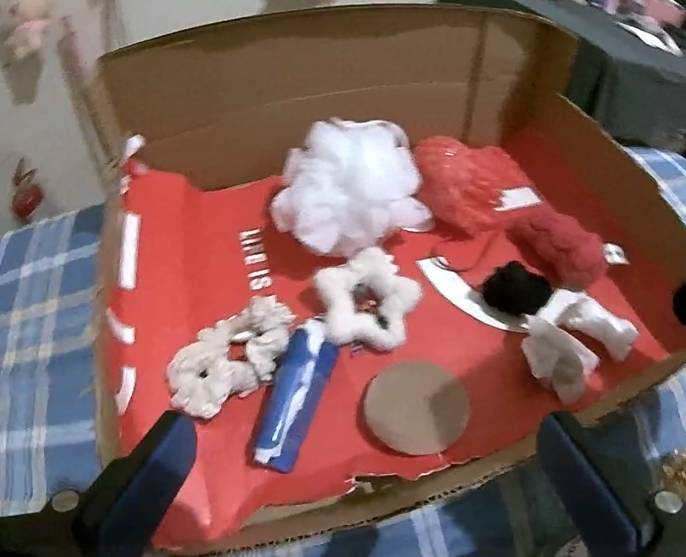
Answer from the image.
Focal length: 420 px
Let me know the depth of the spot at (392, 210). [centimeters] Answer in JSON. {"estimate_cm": 24.5}
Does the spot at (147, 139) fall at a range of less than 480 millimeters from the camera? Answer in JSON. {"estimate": true}
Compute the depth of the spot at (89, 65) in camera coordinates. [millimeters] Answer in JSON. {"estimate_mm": 895}
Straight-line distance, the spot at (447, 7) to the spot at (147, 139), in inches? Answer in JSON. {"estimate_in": 9.3}
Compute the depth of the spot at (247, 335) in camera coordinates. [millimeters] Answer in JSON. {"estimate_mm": 227}
